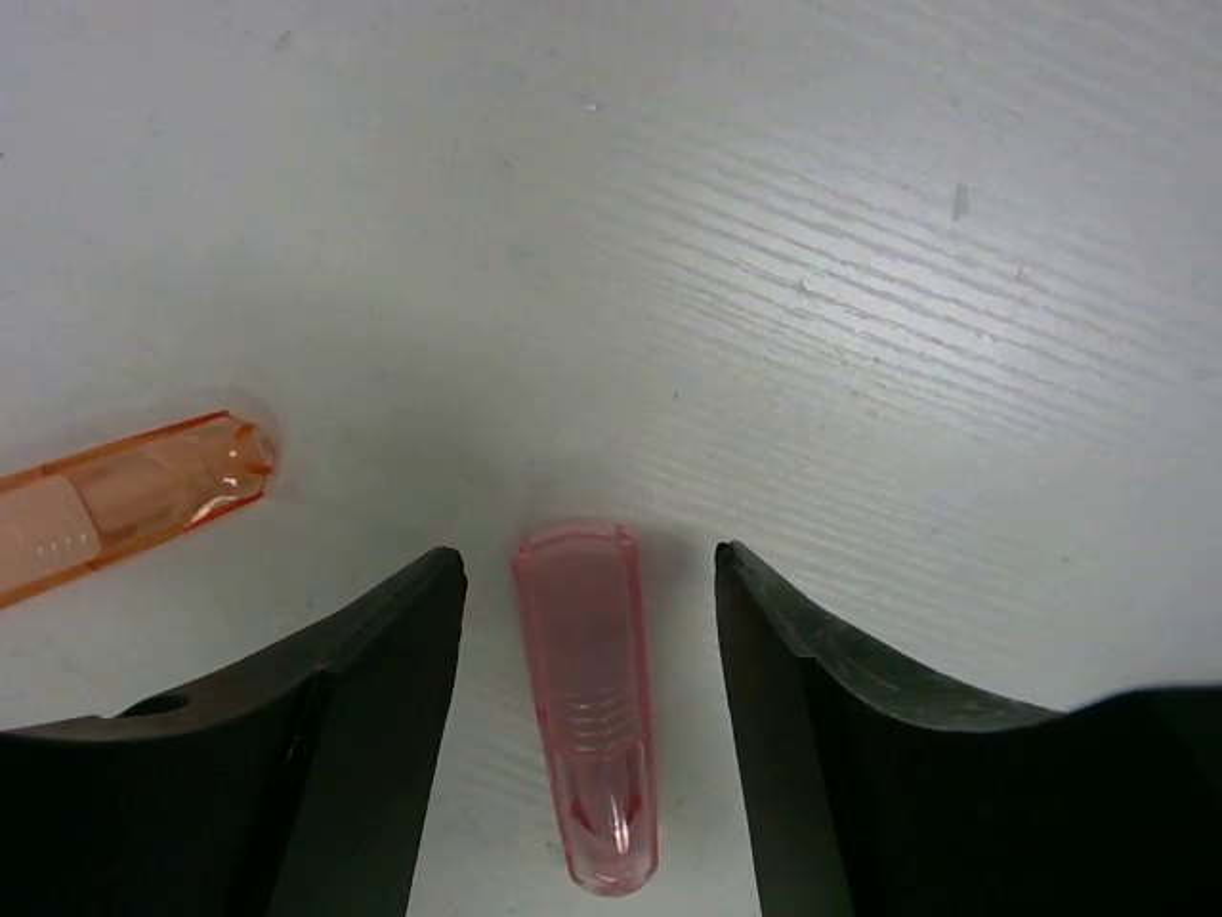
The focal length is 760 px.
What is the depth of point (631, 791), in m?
0.17
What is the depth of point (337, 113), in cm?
15.4
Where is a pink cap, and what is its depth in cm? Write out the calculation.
Pixel: (583, 707)
Edges: (536, 714), (652, 705)
Apparent size = sqrt((652 - 536)^2 + (714 - 705)^2) = 116 px
Physical size: about 2.6 cm
Depth = focal length * physical size / apparent size = 760 * 2.6 / 116 = 17.0 cm
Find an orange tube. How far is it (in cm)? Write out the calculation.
Pixel: (125, 501)
Edges: (106, 446), (146, 547)
Apparent size = sqrt((146 - 106)^2 + (547 - 446)^2) = 109 px
Physical size: about 2.3 cm
Depth = focal length * physical size / apparent size = 760 * 2.3 / 109 = 16.0 cm
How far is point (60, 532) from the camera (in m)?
0.15
